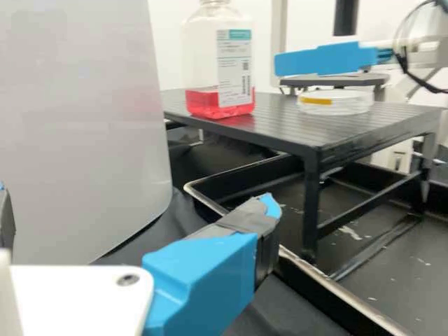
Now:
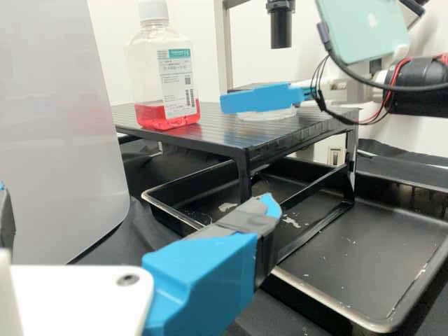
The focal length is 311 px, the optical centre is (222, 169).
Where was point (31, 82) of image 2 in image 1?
[83, 59]
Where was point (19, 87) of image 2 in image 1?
[70, 64]
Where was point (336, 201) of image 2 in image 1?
[403, 213]
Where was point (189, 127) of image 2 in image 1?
[242, 118]
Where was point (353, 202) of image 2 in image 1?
[422, 215]
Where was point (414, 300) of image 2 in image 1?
out of view
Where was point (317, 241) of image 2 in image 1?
[382, 259]
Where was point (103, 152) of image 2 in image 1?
[150, 139]
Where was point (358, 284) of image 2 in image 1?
[437, 317]
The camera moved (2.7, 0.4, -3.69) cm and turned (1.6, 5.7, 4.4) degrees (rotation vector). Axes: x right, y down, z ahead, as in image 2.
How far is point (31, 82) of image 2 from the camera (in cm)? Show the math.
Same point in image 1: (83, 59)
Lens distortion: small
Without the rotation = (83, 59) rotated by (-1.6, -5.7, -4.4) degrees = (37, 76)
Parallax in x = 37 − 31 = 6 px, too small to triangulate
Estimated depth ≈ 33.1 cm
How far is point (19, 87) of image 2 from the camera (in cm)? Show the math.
Same point in image 1: (70, 64)
Lens distortion: small
Without the rotation = (70, 64) rotated by (-1.6, -5.7, -4.4) degrees = (23, 82)
Parallax in y = 82 − 87 = -5 px, too small to triangulate
Estimated depth ≈ 32.0 cm
